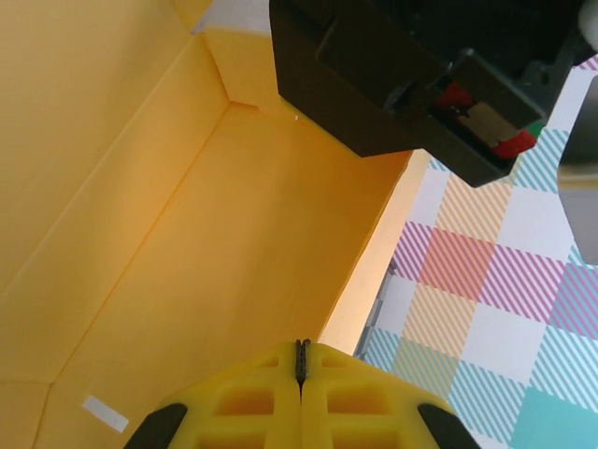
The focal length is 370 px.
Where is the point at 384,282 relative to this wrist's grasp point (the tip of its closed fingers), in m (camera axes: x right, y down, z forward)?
(0.128, 0.046, 0.435)

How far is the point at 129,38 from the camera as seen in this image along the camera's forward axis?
0.14 m

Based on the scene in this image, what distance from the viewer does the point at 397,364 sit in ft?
1.85

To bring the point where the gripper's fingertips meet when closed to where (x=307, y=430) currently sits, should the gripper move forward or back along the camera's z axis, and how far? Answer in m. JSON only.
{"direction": "back", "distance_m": 0.037}

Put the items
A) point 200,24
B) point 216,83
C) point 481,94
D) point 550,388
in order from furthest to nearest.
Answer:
point 550,388
point 216,83
point 200,24
point 481,94

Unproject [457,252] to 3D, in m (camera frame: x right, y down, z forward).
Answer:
(0.242, 0.039, 0.544)

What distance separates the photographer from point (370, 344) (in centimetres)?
58.2

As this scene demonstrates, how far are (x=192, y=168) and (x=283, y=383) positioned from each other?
14.4cm

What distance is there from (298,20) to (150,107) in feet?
0.30

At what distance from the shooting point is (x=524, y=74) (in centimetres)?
5.7

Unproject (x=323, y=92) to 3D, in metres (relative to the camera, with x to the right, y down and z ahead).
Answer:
(0.009, -0.039, 0.108)

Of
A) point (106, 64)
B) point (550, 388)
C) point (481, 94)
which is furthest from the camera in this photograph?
point (550, 388)

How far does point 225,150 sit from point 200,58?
0.04 meters

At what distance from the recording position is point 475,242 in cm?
53.6

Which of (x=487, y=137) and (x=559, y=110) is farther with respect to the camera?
(x=559, y=110)

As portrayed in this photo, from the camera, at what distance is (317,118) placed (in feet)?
0.40

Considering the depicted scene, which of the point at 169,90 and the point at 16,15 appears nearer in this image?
the point at 16,15

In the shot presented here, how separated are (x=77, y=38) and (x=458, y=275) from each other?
543 millimetres

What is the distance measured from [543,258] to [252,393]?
21.84 inches

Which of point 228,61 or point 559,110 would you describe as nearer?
point 228,61

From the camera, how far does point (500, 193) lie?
0.53 m

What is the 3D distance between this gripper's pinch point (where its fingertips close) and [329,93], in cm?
7.6

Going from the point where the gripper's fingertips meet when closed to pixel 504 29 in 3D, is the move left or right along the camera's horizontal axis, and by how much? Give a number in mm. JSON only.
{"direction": "right", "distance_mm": 34}

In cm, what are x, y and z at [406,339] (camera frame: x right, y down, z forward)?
(17.2, 17.4, 56.2)

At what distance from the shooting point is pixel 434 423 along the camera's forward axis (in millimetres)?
56

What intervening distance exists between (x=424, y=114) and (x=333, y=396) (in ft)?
0.18

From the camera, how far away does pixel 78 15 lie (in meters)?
0.12
